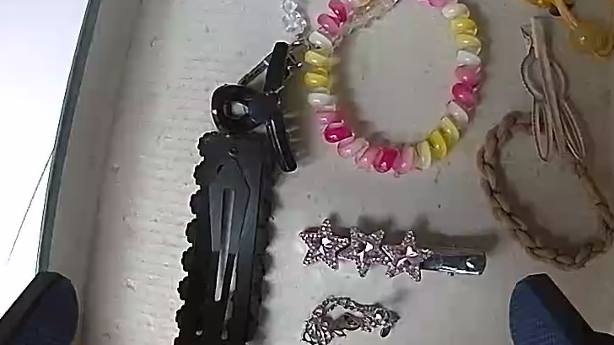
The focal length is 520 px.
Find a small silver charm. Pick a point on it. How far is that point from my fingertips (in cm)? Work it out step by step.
Where the fingertips would meet: pixel (292, 263), depth ≈ 13.1 cm
Small silver charm: pixel (359, 317), depth ≈ 16.8 cm
Ahead = object depth − fingertip depth = 16.8 − 13.1 = 3.7 cm
Right of the fingertips ≈ 2.3 cm
Down from the fingertips ≈ 3.0 cm
Distance = √(ahead² + right² + down²) = √(3.7² + 2.3² + 3.0²) = 5.3 cm
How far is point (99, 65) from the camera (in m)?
0.174
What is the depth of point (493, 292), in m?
0.166
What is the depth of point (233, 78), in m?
0.188
